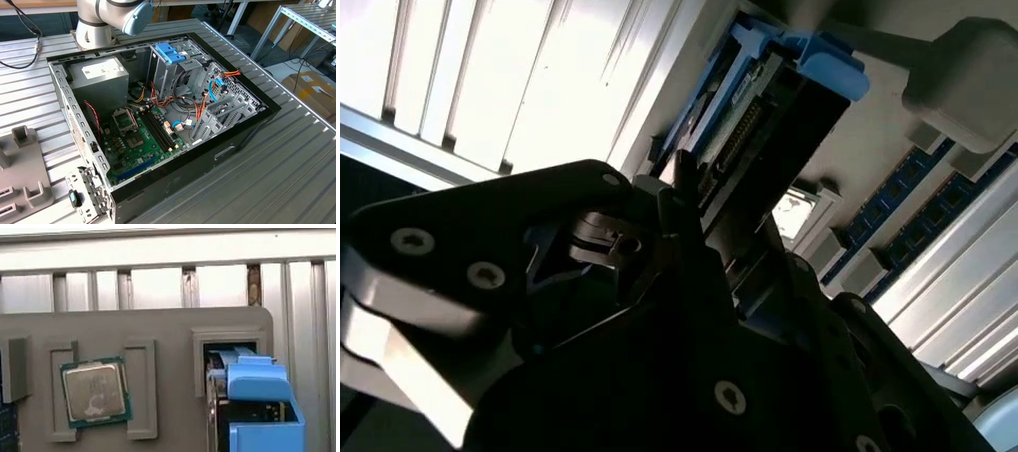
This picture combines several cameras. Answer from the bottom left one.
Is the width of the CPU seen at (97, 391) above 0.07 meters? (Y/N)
N
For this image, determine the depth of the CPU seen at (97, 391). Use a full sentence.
Looking through the camera, the CPU seen at (97, 391) is about 25.8 centimeters away.
